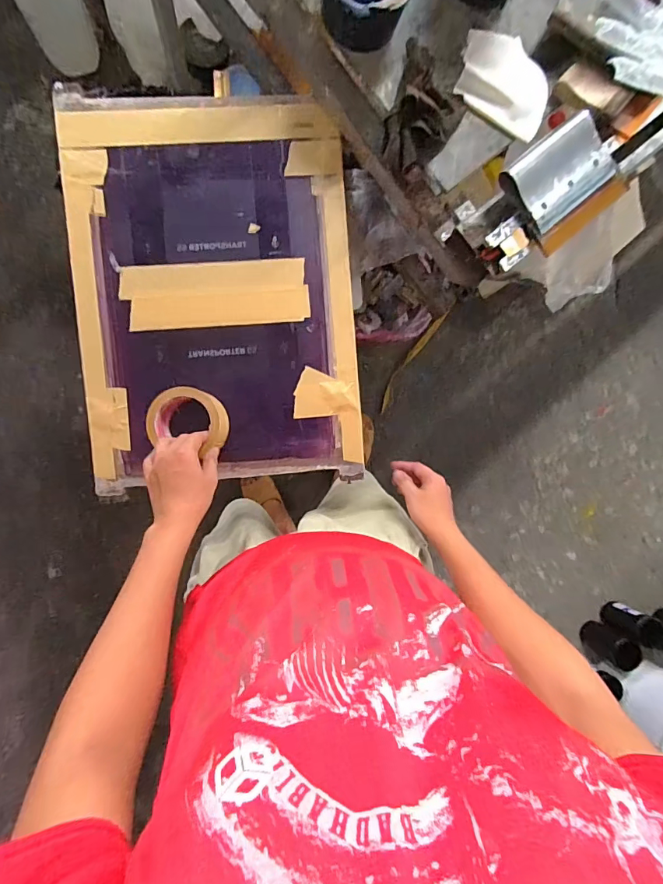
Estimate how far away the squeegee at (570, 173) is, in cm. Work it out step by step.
Edge pixels: (520, 217), (608, 149)
Actual size ≈ 13.8 cm
Size in pixels = √((608 − 520)² + (217 − 149)²) = 111 px
Focal length ≈ 440 px
Depth = focal length × actual size / size in pixels = 440 × 13.8 / 111 = 54.7 cm
